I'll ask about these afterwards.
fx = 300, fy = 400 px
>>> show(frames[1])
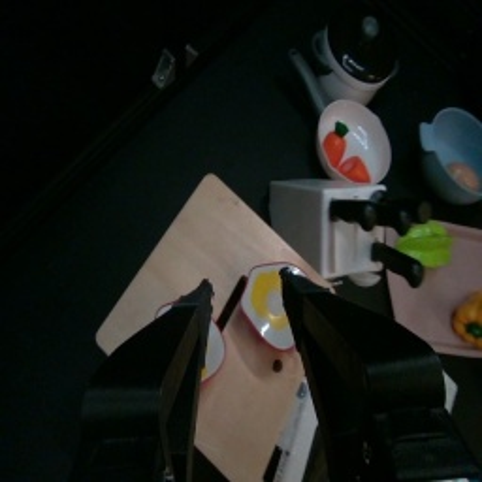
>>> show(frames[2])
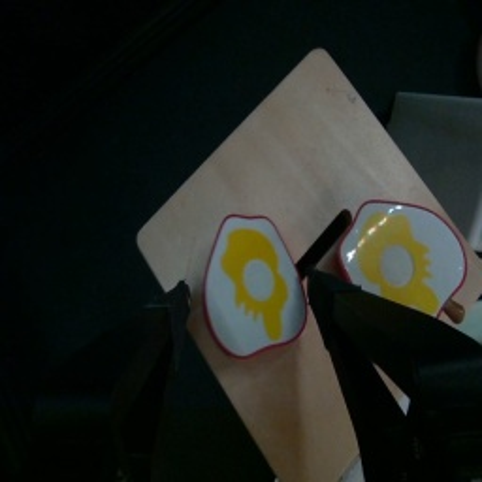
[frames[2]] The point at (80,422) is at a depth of 6.9 cm.
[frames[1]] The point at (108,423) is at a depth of 6.9 cm.
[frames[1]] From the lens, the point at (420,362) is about 7.3 cm away.
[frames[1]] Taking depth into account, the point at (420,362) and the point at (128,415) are 7.2 cm apart.
